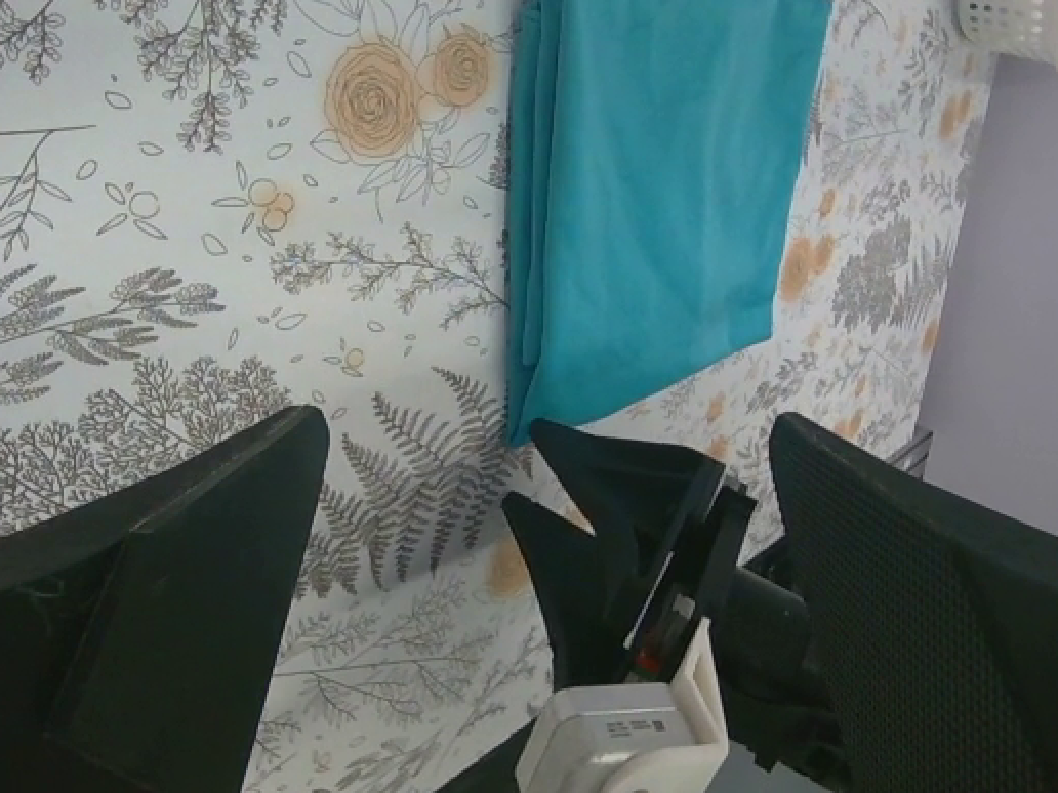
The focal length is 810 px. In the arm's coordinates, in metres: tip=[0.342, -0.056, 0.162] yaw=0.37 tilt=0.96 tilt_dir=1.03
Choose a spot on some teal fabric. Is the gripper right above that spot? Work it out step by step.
Teal fabric: pixel (661, 95)
Spot straight below the gripper: (178, 275)
Error right in the image ≈ 0.217 m
Error up in the image ≈ 0.042 m
Image right, in the arm's axes = (cos(yaw), sin(yaw)) = (cos(0.37), sin(0.37)) = (0.932, 0.362)
Image up, in the arm's axes = (-sin(yaw), cos(yaw)) = (-0.362, 0.932)
Move = error right · image right + error up · image up = 0.217 · (0.932, 0.362) + 0.042 · (-0.362, 0.932) = (0.187, 0.118) m
Goal = tip + move = (0.342, -0.056) + (0.187, 0.118) = (0.529, 0.062) m
Distance to move = √(0.187² + 0.118²) = 0.221 m
Lined up (within 0.02 m)? 0.221 ≥ 0.02, so no
